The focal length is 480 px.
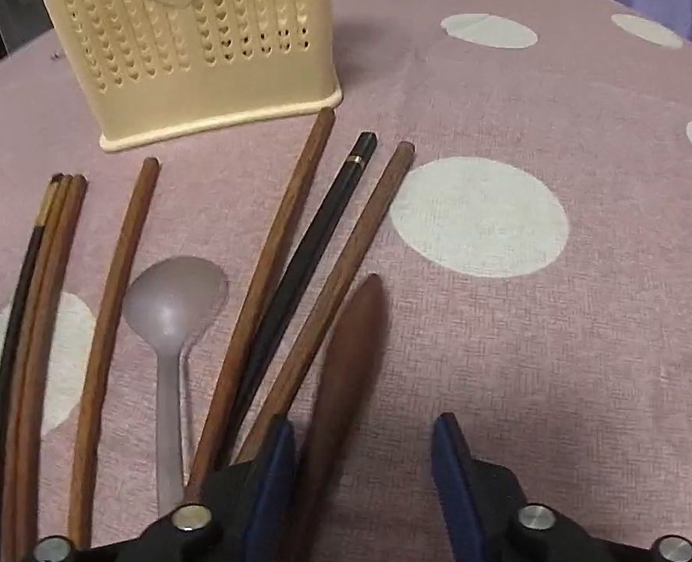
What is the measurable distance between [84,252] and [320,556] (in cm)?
15.5

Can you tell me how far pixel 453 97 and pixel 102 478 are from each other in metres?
0.24

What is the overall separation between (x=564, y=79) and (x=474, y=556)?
10.95 inches

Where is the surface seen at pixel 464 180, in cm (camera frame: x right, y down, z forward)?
(4.9, -4.3, 19.5)

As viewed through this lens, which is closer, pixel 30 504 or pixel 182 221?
pixel 30 504

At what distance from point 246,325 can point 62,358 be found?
7.3 centimetres

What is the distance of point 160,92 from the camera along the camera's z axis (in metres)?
0.21

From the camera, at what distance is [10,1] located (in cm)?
60.6

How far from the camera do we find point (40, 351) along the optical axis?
150mm

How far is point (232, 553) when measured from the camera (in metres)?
0.07

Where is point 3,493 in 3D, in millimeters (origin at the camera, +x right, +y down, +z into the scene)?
(-115, 69, 118)

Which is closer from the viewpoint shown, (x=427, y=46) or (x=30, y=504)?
(x=30, y=504)

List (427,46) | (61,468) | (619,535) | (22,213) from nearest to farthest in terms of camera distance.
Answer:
1. (619,535)
2. (61,468)
3. (22,213)
4. (427,46)

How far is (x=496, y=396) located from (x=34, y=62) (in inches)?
19.35

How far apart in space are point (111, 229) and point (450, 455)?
0.17 m

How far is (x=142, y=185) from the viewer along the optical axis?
20.1 cm

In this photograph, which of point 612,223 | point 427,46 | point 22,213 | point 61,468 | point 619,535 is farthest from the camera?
point 427,46

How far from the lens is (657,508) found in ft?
0.34

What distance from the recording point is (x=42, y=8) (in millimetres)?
694

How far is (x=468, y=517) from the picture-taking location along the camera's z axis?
7.5cm

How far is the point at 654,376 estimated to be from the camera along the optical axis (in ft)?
0.43

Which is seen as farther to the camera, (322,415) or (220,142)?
(220,142)

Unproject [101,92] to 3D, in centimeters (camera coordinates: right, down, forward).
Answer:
(-12.3, -9.6, 20.5)
